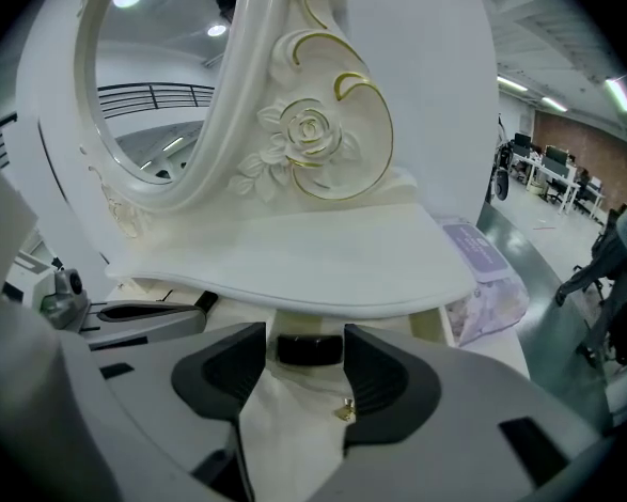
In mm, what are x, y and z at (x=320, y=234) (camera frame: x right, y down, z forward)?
(8, -18, 173)

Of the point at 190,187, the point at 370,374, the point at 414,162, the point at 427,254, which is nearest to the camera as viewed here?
the point at 370,374

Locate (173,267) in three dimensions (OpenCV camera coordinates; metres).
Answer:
(-0.192, 0.024, 0.178)

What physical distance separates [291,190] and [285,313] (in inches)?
5.56

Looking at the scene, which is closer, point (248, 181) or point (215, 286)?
point (215, 286)

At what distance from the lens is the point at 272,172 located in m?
0.18

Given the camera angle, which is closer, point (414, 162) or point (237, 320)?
point (414, 162)

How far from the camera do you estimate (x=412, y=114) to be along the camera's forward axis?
135 mm

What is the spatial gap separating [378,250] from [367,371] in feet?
0.31

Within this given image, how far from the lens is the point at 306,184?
181mm

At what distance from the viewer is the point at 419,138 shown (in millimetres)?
150

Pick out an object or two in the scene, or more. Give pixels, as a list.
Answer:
- low round black case (309, 350)

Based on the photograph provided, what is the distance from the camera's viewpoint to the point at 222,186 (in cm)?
19.8

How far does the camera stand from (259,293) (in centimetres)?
12.6

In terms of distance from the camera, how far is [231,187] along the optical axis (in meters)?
0.20

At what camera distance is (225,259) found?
0.17 m

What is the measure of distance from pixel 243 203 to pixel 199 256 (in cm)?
9.6

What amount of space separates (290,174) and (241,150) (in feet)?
0.22
